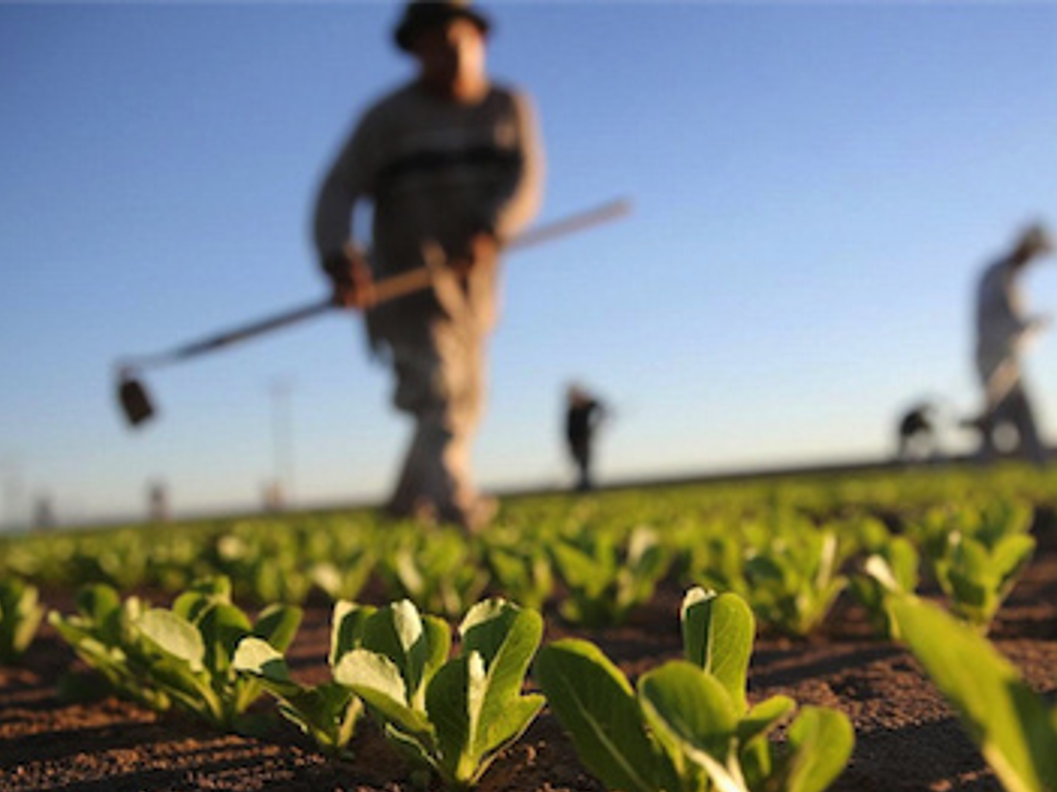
How far off is point (423, 236) from the long-handled hoe at (314, 308)? Answer: around 0.57 m
Could you estimate how far the long-handled hoe is from the camera? Answer: around 3.24 m
Does point (450, 10) sit beyond the 6 m mark from the camera? (Y/N) Answer: N
